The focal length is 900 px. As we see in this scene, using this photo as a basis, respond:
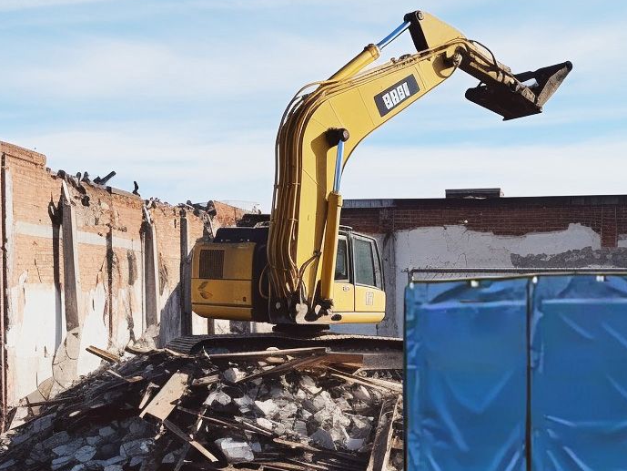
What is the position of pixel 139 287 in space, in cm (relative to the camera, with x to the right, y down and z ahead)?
(-387, 116, 2046)

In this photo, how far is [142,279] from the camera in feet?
68.0

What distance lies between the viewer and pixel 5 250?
15.2 meters

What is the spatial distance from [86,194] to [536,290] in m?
12.5

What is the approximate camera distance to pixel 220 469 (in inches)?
415

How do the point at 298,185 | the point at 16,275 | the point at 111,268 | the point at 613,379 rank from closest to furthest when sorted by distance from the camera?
the point at 613,379
the point at 298,185
the point at 16,275
the point at 111,268

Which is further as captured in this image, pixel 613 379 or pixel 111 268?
pixel 111 268

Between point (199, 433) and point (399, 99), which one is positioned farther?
point (399, 99)

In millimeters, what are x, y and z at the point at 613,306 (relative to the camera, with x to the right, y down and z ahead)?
(2471, 585, 7293)

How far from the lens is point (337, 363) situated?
510 inches

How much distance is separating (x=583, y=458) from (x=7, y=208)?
11.1m

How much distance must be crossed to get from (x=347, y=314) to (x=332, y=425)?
268 cm

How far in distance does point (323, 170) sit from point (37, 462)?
5.38 m

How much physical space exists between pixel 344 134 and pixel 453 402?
6081 mm

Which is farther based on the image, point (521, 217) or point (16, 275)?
point (521, 217)

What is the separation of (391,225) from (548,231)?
4.23 m

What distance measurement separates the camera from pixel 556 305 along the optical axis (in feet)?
24.1

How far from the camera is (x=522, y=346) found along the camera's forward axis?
7347 millimetres

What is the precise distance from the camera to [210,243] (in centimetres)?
1408

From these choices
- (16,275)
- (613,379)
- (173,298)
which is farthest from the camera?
(173,298)

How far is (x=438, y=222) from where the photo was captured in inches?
963

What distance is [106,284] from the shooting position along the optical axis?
18738mm

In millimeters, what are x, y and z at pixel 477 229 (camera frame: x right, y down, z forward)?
(4445, -173, 24259)
